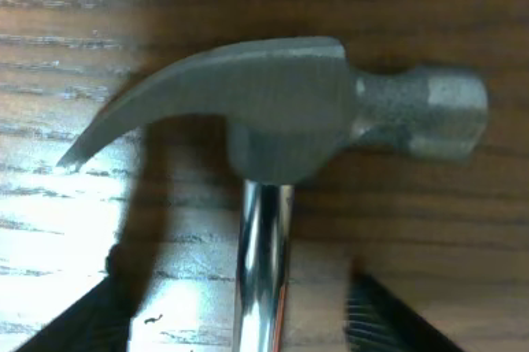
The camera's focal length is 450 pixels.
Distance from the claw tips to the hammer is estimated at 2.0 inches.
